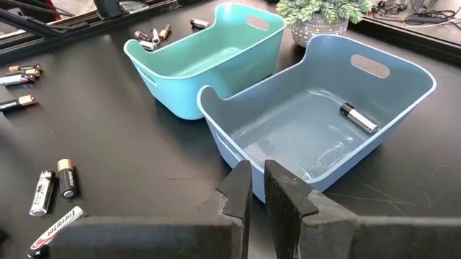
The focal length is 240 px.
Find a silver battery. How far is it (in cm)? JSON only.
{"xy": [39, 209], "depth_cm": 22.9}
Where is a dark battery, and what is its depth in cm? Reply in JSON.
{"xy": [66, 175], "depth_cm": 25.1}
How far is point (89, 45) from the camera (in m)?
0.506
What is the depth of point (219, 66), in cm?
26.2
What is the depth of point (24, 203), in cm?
24.8
